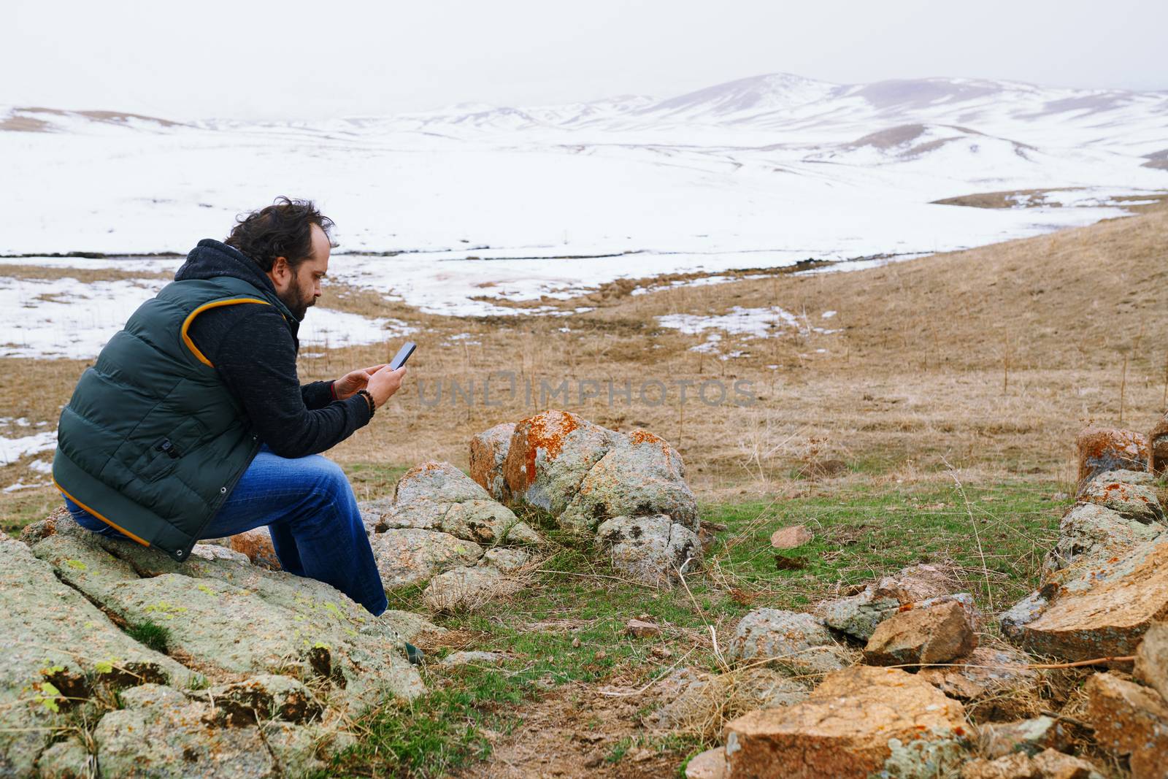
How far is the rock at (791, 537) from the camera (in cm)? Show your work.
Edge pixels: (771, 542), (812, 533)
True span ≈ 37.3 cm
Span in pixels = √((812 - 771)² + (542 - 533)²) = 42 px
Focal length ≈ 780 px
Distance = focal length × true span / span in pixels = 780 × 37.3 / 42 = 692.7 cm
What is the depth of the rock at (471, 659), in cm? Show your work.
Edge pixels: (441, 661), (509, 655)
True span ≈ 37.7 cm
Span in pixels = √((509 - 441)² + (661 - 655)²) = 68 px
Distance = focal length × true span / span in pixels = 780 × 37.7 / 68 = 432.4 cm
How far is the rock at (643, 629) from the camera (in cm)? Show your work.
Edge pixels: (625, 625), (660, 632)
True span ≈ 22.7 cm
Span in pixels = √((660 - 625)² + (632 - 625)²) = 36 px
Distance = focal length × true span / span in pixels = 780 × 22.7 / 36 = 491.8 cm
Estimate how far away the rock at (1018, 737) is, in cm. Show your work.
Edge pixels: (977, 742), (1065, 731)
True span ≈ 29.2 cm
Span in pixels = √((1065 - 977)² + (742 - 731)²) = 89 px
Distance = focal length × true span / span in pixels = 780 × 29.2 / 89 = 255.9 cm
